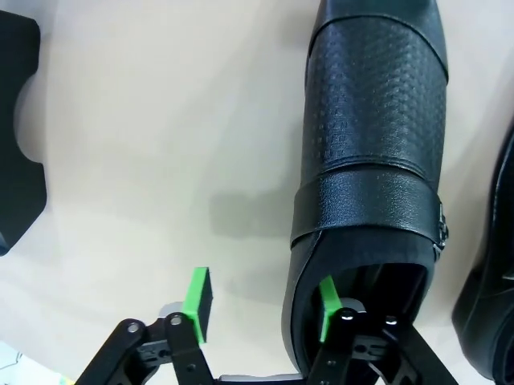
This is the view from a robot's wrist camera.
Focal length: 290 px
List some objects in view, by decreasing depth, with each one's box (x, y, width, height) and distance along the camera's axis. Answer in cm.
1. black plastic part: [452, 125, 62, 260], 17.1 cm
2. black leather boot: [282, 0, 166, 375], 9.6 cm

